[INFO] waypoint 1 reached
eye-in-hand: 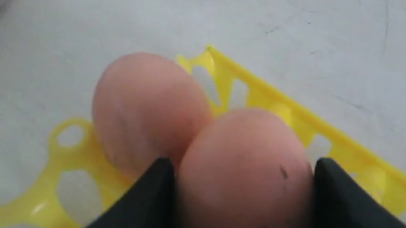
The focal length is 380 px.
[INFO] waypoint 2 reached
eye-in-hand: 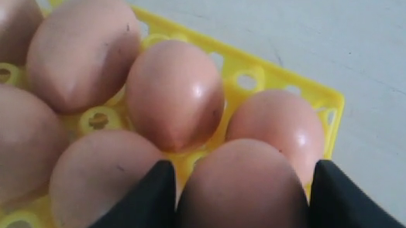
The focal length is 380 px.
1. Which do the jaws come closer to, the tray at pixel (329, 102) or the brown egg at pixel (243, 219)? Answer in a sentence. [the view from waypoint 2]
The brown egg — that one's closer.
